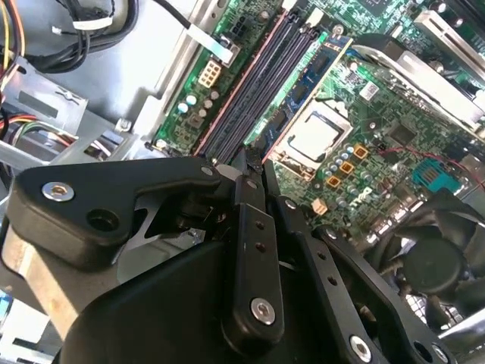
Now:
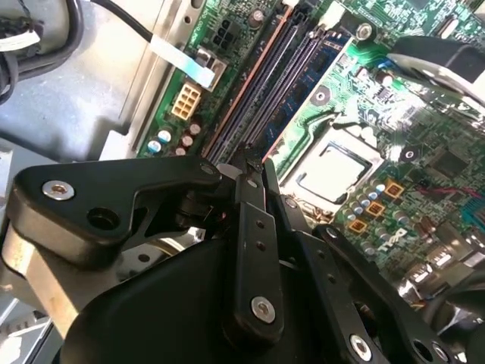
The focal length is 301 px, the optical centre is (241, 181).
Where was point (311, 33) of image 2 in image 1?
[300, 29]
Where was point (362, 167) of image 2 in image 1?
[337, 133]
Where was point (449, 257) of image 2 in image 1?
[404, 212]
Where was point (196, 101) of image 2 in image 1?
[217, 74]
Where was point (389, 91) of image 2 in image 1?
[356, 75]
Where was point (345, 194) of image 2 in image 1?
[324, 154]
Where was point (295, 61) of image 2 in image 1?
[289, 49]
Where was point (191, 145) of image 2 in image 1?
[211, 107]
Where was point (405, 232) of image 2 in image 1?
[370, 190]
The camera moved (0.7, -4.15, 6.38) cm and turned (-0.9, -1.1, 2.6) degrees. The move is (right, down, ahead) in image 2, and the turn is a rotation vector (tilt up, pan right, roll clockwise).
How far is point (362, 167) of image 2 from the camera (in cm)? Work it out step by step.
In image 1: (337, 133)
Lens distortion: small
With the camera's turn undone = (337, 133) rotated by (0.9, 1.1, -2.6) degrees = (341, 123)
Disparity in y = 123 − 167 = -44 px
Pixels from centre = 123 − 181 = -58 px
Depth = (focal length × move down − pixels from centre × move ahead) ÷ disparity = (301 × (-4.15) − (-58) × 6.38) ÷ (-44) = (-1249.15 − (-370.04)) ÷ (-44) = -879.11 ÷ (-44) = 20.0 cm
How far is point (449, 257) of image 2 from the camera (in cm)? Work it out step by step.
In image 1: (404, 212)
Lens distortion: small
With the camera's turn undone = (404, 212) rotated by (0.9, 1.1, -2.6) degrees = (412, 200)
Disparity in y = 200 − 257 = -57 px
Pixels from centre = 200 − 181 = 19 px
Depth = (focal length × move down − pixels from centre × move ahead) ÷ disparity = (301 × (-4.15) − 19 × 6.38) ÷ (-57) = (-1249.15 − 121.22) ÷ (-57) = -1370.37 ÷ (-57) = 24.0 cm
